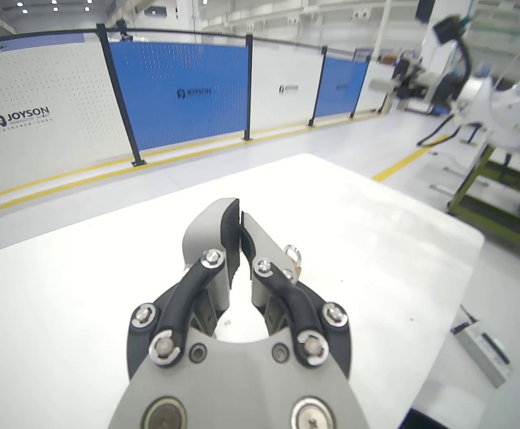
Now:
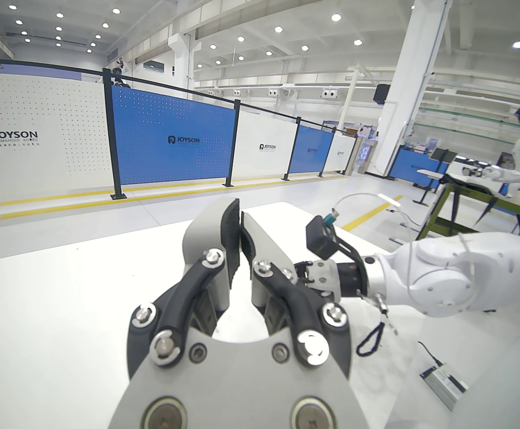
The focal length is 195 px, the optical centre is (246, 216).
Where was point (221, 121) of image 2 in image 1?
[233, 64]
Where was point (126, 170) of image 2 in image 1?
[141, 134]
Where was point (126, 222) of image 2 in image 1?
[149, 188]
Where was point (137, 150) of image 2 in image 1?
[148, 111]
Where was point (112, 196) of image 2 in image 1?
[132, 163]
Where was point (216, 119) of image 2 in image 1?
[228, 62]
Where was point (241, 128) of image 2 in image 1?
[256, 70]
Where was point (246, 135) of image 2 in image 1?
[263, 77]
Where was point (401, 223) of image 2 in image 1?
[444, 168]
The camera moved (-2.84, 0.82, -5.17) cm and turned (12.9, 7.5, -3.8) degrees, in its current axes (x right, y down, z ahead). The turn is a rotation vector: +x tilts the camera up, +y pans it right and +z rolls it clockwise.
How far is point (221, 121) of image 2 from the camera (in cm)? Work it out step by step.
In image 1: (233, 64)
Lens distortion: too large to triangulate
Estimated depth ≈ 245.0 cm
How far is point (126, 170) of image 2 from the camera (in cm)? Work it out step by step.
In image 1: (141, 134)
Lens distortion: small
Without the rotation = (141, 134) rotated by (-12.9, -7.5, 3.8) degrees = (119, 170)
Parallax in x = 119 − 126 = -7 px, too small to triangulate
Estimated depth ≈ 196.9 cm
